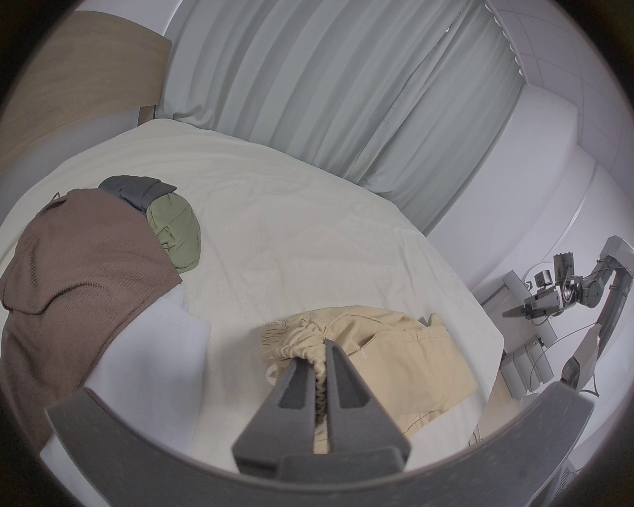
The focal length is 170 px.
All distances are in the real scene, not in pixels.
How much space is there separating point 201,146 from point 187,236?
568 millimetres

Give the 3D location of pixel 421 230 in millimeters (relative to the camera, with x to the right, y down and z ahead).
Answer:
(1277, -286, 1874)

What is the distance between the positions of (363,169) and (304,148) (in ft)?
1.57

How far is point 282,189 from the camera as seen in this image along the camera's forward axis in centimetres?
53.7

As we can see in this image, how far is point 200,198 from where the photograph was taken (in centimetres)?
32.0

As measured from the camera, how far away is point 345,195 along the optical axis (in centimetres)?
86.5

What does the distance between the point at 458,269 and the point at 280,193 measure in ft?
6.78

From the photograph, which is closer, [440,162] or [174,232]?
[174,232]

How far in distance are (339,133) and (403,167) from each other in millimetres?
631

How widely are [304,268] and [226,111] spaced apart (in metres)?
1.08

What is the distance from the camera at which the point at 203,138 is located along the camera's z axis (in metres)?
0.60

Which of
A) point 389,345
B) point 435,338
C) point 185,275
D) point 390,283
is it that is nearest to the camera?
point 389,345

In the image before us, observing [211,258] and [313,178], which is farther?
[313,178]

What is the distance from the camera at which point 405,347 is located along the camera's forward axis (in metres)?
0.19

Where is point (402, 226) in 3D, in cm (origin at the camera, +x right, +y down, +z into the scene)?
(53.5, -17.1, 99.2)

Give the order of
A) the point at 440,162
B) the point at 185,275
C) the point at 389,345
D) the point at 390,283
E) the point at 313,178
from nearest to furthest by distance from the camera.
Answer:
1. the point at 389,345
2. the point at 185,275
3. the point at 390,283
4. the point at 313,178
5. the point at 440,162

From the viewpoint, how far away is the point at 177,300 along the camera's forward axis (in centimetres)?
16.1

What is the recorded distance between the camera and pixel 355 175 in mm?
1265

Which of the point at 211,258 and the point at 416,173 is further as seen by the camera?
the point at 416,173

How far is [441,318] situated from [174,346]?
600mm

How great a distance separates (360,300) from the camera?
32.9cm

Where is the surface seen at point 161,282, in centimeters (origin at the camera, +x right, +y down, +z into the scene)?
(-17.7, 3.2, 15.3)

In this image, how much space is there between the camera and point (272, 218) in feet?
1.29
